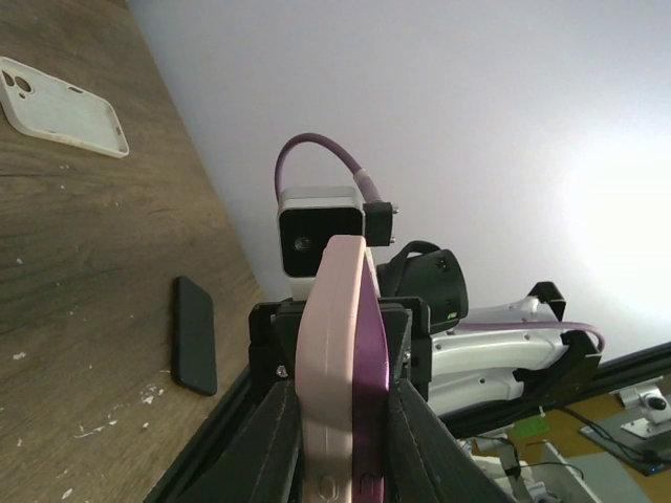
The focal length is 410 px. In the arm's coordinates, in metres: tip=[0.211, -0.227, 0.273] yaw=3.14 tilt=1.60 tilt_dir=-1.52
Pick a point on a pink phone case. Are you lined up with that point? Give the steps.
Pink phone case: at (327, 346)
Spot straight below the gripper: left of the image
Gap right in the image ≈ -0.018 m (measured in the arm's xy plane; from this camera angle, the point appears right of the landing spot)
Gap up in the image ≈ -0.003 m
Image right, in the arm's axes = (cos(yaw), sin(yaw)) = (cos(3.14), sin(3.14)) = (-1.000, 0.002)
Image up, in the arm's axes = (-sin(yaw), cos(yaw)) = (-0.002, -1.000)
Move = gap right * image right + gap up * image up = -0.018 * (-1.000, 0.002) + (-0.003) * (-0.002, -1.000) = (0.018, 0.003) m
New position = tip + move = (0.211, -0.227) + (0.018, 0.003) = (0.229, -0.224) m
Distance to move = sqrt(0.018^2 + 0.003^2) = 0.018 m
Lined up (within 0.02 m)? 0.018 < 0.02, so yes
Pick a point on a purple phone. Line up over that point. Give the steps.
Purple phone: at (371, 351)
Spot straight below the gripper: left of the image
Gap right in the image ≈ -0.012 m (measured in the arm's xy plane; from this camera angle, the point appears right of the landing spot)
Gap up in the image ≈ -0.001 m
Image right, in the arm's axes = (cos(yaw), sin(yaw)) = (cos(3.14), sin(3.14)) = (-1.000, 0.002)
Image up, in the arm's axes = (-sin(yaw), cos(yaw)) = (-0.002, -1.000)
Move = gap right * image right + gap up * image up = -0.012 * (-1.000, 0.002) + (-0.001) * (-0.002, -1.000) = (0.012, 0.001) m
New position = tip + move = (0.211, -0.227) + (0.012, 0.001) = (0.223, -0.226) m
Distance to move = sqrt(0.012^2 + 0.001^2) = 0.012 m
Lined up before the move (within 0.02 m)? 0.012 < 0.02, so yes
